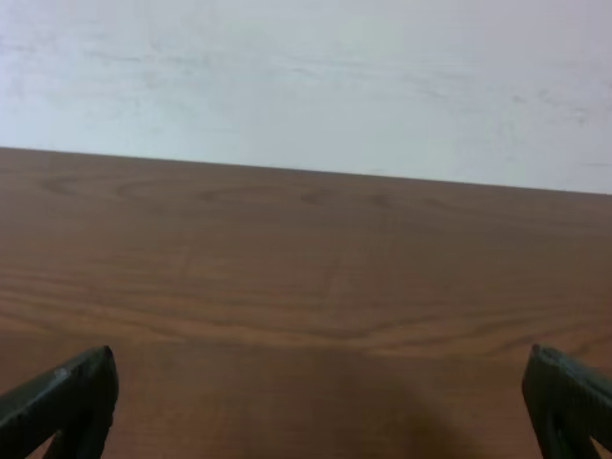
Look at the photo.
Need the closer of pixel (x=575, y=244) and pixel (x=430, y=404) to the camera. Use a full sentence.
=> Of pixel (x=575, y=244) and pixel (x=430, y=404), the lower depth value goes to pixel (x=430, y=404).
Tell me the distance from the viewpoint to pixel (x=369, y=309). Report lengths in cm. Use a full sentence.
=> Pixel (x=369, y=309) lies at roughly 37 centimetres from the camera.
I want to know how far the white wall seen at (x=321, y=77) is from the camera. Report lengths in cm. Use a full sentence.
=> The white wall seen at (x=321, y=77) is at a depth of 55 centimetres.
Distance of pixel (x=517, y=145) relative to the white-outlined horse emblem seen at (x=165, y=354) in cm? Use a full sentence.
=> The camera can't see the white-outlined horse emblem from here.
